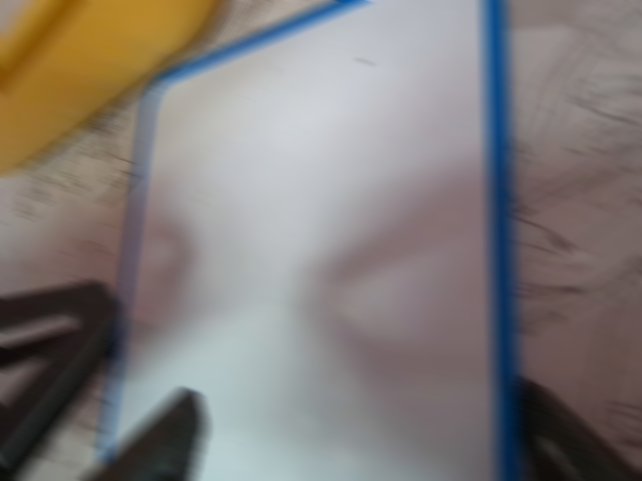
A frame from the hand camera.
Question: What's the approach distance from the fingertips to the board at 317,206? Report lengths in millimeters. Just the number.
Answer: 69

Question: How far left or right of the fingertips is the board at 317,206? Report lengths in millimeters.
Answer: left by 19

